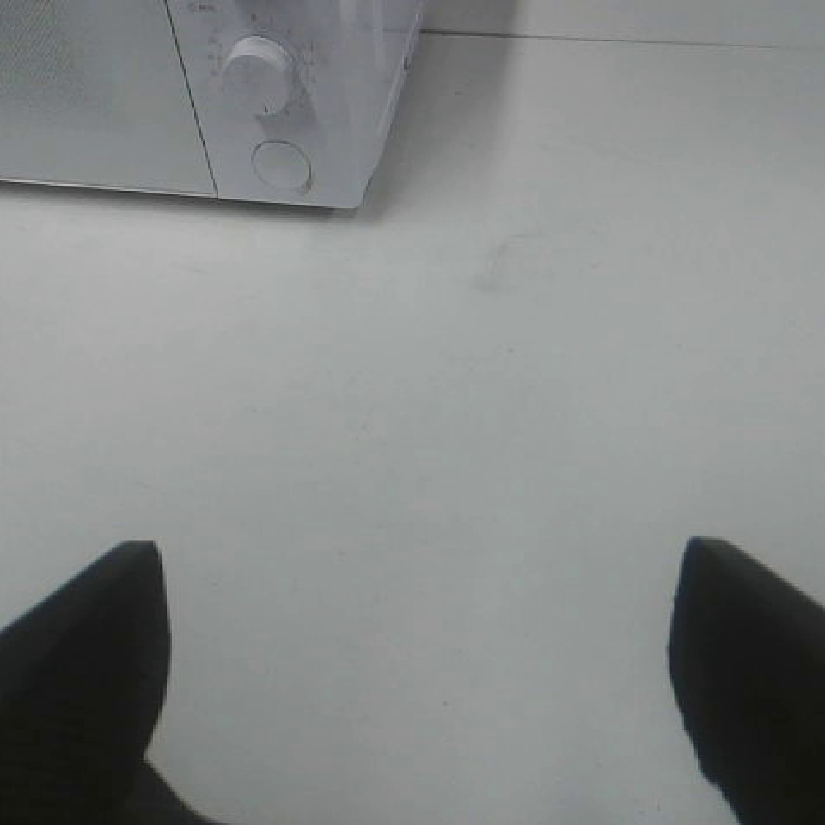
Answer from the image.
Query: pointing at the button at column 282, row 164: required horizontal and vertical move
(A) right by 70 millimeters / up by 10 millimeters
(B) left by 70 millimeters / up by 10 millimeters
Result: B
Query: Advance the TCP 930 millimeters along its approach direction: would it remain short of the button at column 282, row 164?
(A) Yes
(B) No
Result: B
